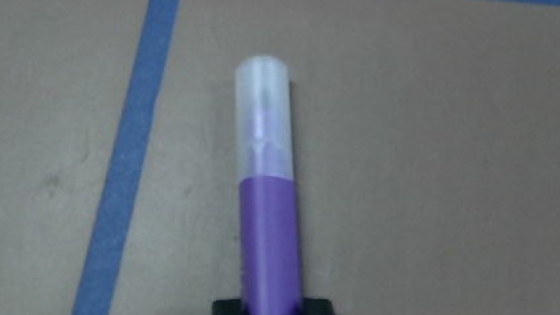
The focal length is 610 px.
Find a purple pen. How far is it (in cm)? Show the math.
Pixel: (264, 134)
Edges: (242, 242), (299, 240)
Apparent span = sqrt((299 - 242)^2 + (242 - 240)^2) = 57 px
Real span ≈ 1.5 cm
Depth = focal length * real span / apparent span = 610 * 1.5 / 57 = 16.1 cm
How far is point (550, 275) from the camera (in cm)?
15.8
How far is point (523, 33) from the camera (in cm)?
18.4
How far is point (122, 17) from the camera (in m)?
0.20
